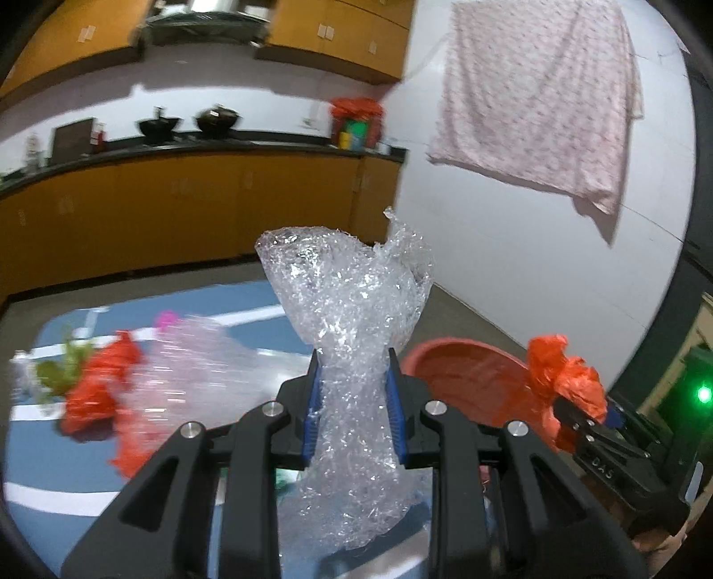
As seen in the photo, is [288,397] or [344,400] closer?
[288,397]

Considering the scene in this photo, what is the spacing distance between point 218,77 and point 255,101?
369mm

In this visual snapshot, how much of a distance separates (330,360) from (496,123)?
1647 millimetres

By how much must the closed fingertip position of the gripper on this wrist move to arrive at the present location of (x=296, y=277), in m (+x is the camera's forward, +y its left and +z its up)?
(0.010, 0.031, 0.042)

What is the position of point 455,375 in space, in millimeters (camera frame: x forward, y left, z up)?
(467, -184, -155)

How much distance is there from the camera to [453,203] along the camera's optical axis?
1.588 m

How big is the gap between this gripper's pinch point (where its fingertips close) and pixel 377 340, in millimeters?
16

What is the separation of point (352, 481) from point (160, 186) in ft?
5.251

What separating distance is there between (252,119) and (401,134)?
1.140 m

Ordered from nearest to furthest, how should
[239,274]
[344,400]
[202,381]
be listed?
[344,400]
[202,381]
[239,274]

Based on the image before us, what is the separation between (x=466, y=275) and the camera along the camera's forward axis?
1608 millimetres

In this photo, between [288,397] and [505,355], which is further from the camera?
[505,355]

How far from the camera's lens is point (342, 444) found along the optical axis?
0.332ft

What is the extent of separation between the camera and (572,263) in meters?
1.018

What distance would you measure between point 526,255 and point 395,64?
1.727 meters

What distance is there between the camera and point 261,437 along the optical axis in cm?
6.2

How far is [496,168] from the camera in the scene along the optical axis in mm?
1257

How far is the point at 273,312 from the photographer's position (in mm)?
437

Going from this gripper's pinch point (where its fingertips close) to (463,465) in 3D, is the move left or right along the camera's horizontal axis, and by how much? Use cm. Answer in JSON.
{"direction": "right", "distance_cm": 2.6}

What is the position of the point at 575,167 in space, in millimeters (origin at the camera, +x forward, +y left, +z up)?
(878, -1038, 587)

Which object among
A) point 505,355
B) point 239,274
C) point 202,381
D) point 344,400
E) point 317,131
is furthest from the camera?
point 317,131

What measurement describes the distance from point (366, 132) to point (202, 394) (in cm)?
219.4

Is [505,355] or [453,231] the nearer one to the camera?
[505,355]

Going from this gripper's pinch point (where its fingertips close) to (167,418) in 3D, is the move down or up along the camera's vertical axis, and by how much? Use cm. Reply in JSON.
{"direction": "down", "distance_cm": 5.8}

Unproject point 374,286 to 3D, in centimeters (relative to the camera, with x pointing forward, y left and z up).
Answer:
(14.1, -1.0, 0.3)

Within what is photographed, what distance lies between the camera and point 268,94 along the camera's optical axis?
1.578m

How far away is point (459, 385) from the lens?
472mm
